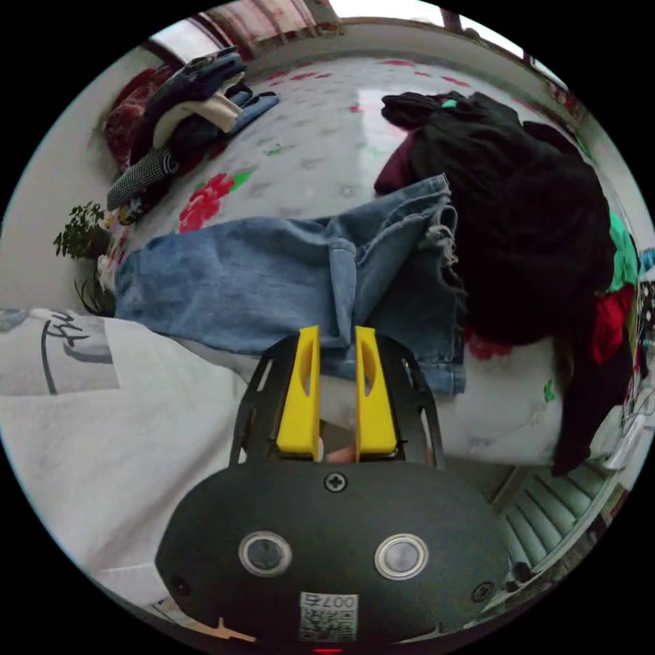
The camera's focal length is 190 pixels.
For the spot at pixel (x=449, y=177) and the spot at pixel (x=370, y=185), whose distance to the camera is larger? The spot at pixel (x=370, y=185)
What's the camera's distance to the spot at pixel (x=379, y=428)? ~65 mm
If I'm looking through this camera, how far away is the spot at pixel (x=339, y=200)? ~298 mm
What's the camera's distance to the spot at pixel (x=294, y=196)? ~318 mm
How much more distant from the viewpoint is the spot at pixel (x=285, y=166) than the spot at pixel (x=468, y=383)? ~104 mm
